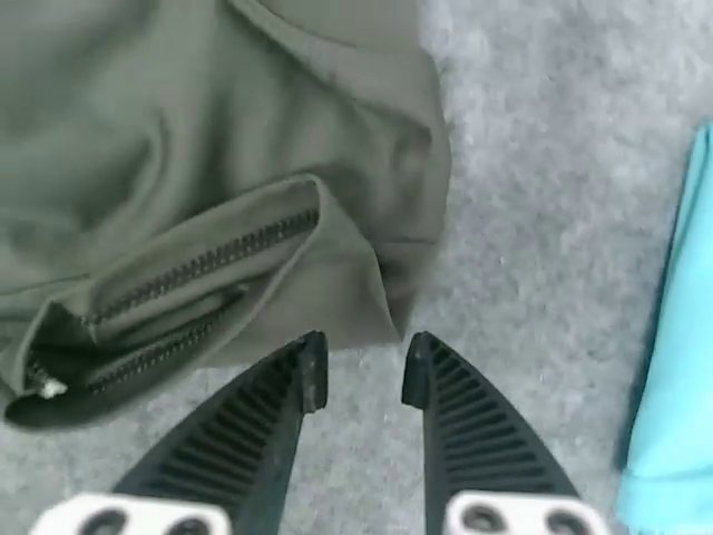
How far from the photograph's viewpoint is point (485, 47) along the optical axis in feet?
0.545

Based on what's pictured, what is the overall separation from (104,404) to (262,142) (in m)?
0.091

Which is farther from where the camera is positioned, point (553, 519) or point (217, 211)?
point (217, 211)

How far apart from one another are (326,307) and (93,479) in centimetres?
9.8

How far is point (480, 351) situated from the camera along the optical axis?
188 millimetres

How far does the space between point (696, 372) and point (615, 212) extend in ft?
0.214

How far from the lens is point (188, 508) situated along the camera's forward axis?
0.074 metres

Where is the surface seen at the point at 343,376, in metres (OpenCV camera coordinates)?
(-0.008, 0.039, 0.179)

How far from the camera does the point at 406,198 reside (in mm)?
166

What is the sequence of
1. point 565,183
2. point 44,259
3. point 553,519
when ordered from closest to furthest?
point 553,519 < point 44,259 < point 565,183

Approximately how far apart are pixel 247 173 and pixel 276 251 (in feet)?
0.087

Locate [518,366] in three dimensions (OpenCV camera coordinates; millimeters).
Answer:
(58, 38, 193)

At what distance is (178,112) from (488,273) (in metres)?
0.116

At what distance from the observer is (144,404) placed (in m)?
0.167

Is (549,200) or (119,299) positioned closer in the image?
(119,299)

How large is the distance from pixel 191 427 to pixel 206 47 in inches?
4.34

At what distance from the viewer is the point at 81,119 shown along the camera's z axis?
0.473ft

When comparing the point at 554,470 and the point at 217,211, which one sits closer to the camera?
the point at 554,470

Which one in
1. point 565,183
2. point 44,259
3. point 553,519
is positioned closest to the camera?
point 553,519

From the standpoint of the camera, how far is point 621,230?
19.0cm

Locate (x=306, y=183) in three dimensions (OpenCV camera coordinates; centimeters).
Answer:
(-1.8, -2.6, 15.2)

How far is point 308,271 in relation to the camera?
0.157 metres

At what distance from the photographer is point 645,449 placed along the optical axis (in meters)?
0.186
